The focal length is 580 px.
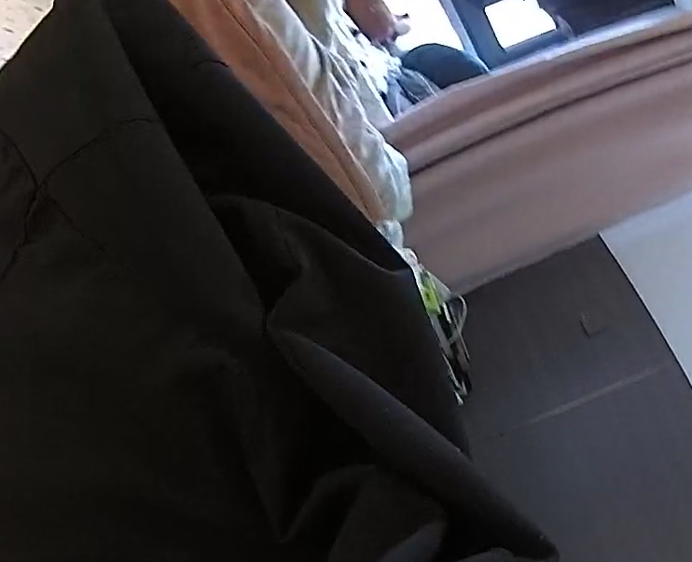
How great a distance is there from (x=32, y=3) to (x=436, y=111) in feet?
4.34

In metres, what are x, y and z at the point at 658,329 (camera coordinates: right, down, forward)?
(1.052, 0.116, 1.738)

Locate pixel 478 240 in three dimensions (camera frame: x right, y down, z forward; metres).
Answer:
(0.479, -0.157, 2.066)

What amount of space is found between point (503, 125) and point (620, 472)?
1131 mm

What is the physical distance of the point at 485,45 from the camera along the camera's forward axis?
253.5 centimetres

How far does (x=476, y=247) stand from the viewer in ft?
6.85

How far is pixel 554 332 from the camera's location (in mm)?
1924

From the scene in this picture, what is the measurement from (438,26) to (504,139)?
111.3 cm

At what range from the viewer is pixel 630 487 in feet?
4.88

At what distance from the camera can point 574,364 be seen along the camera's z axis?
1.82m

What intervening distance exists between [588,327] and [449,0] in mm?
1573

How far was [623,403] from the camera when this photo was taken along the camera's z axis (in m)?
1.65

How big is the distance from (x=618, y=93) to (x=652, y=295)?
2.341 ft

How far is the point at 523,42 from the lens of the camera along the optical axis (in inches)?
99.68

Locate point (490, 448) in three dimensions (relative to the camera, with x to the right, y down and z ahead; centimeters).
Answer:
(47.7, 54.1, 179.0)

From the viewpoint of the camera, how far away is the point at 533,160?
1.84m

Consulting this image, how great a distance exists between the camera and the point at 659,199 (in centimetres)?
202.5
